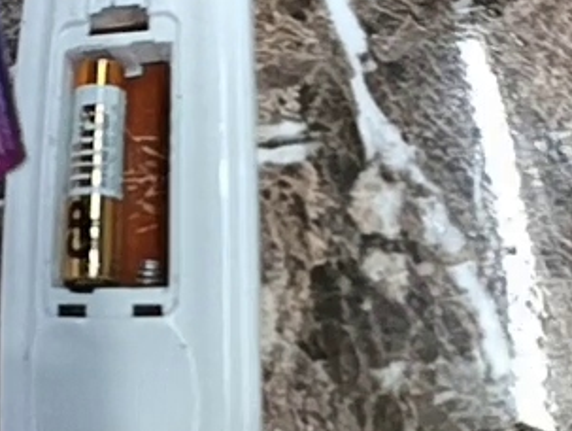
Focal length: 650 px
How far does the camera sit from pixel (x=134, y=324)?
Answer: 10.4cm
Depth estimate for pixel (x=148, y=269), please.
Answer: 11.2cm
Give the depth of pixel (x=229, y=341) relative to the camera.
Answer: 10.6cm
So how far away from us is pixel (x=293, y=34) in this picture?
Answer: 13.7cm
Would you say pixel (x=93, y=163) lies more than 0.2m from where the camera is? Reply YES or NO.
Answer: NO
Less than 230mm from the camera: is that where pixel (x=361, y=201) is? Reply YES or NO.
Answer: YES
